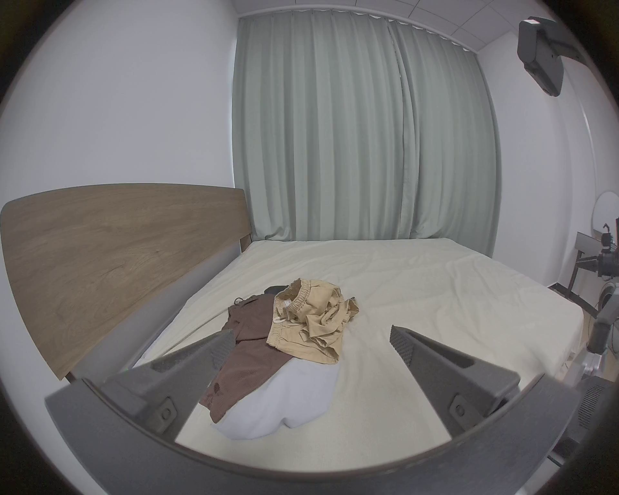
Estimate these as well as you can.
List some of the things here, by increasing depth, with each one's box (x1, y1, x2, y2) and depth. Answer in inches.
1. brown pants: [200, 294, 291, 423], 12.4 in
2. tan shorts: [267, 279, 359, 364], 15.8 in

